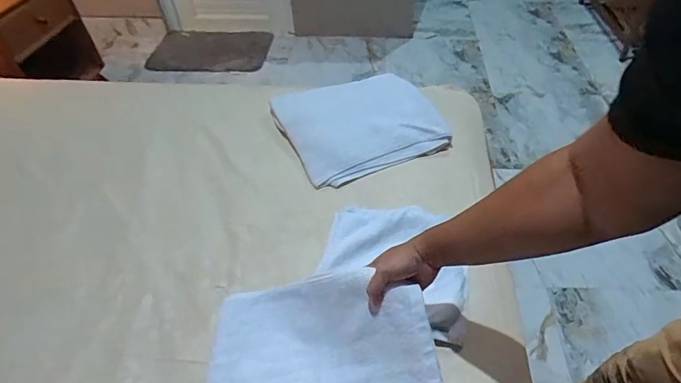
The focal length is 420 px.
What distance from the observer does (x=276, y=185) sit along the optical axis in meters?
0.850

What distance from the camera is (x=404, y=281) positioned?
22.35 inches

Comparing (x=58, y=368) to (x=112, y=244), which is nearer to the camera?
(x=58, y=368)

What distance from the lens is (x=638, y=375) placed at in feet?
2.065

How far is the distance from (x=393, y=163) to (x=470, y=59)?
1.348m

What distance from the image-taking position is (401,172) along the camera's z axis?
88.3cm

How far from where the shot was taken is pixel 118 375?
0.637 metres

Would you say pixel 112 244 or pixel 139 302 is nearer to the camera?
pixel 139 302

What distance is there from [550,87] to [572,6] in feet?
2.528

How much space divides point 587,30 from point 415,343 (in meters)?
2.161

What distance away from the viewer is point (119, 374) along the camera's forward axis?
63.7 cm

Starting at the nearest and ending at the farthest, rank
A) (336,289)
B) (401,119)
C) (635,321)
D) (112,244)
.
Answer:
(336,289) < (112,244) < (401,119) < (635,321)

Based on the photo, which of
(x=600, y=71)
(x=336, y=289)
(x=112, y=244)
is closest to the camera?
(x=336, y=289)

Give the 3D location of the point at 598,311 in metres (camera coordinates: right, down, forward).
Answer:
(0.719, 0.333, 1.146)

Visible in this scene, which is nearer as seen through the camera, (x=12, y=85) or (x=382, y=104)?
(x=382, y=104)

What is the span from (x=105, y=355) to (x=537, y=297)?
3.417ft

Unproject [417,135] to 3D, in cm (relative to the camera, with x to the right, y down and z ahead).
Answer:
(16.6, -12.1, 90.0)

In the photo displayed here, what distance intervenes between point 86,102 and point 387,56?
1.300 m

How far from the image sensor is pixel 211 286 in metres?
0.735

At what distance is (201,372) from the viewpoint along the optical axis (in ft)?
2.059

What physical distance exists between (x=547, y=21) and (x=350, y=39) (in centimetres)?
106.0

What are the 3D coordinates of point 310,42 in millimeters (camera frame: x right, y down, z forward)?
(-145, -746, 2120)

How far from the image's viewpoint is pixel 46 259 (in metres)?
0.763
